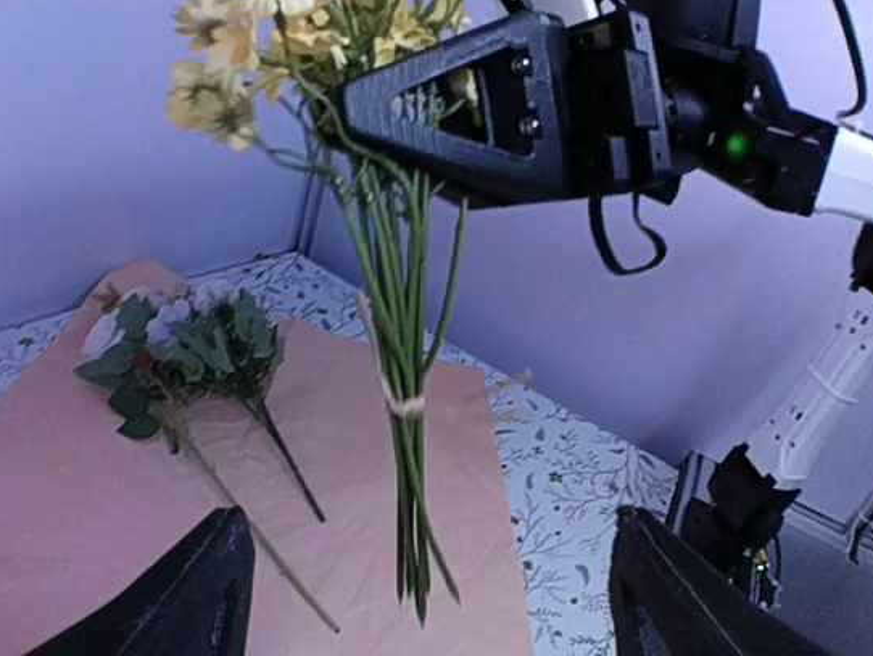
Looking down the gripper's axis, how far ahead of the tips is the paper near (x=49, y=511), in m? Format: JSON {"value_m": 0.160}
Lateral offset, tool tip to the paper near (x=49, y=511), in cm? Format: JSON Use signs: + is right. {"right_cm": -31.4}
